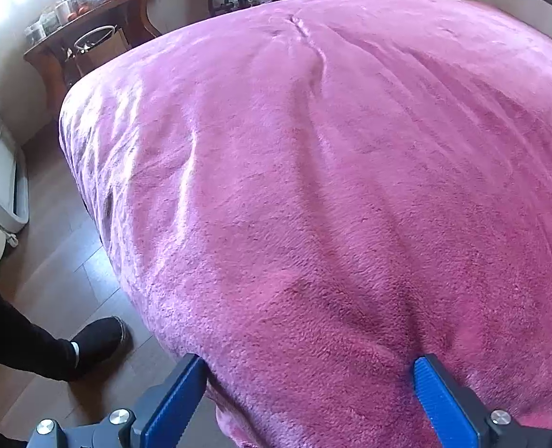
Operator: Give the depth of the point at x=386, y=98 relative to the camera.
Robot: Approx. 168mm
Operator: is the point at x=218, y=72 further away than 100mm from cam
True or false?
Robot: True
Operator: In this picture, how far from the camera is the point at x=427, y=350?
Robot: Approx. 87mm
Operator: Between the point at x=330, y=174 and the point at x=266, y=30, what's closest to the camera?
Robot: The point at x=330, y=174
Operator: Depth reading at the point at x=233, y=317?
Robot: Approx. 101mm
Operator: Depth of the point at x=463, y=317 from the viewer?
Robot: Approx. 89mm
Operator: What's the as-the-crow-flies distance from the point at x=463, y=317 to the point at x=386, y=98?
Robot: Approx. 141mm
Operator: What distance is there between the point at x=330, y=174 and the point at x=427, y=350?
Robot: Approx. 86mm
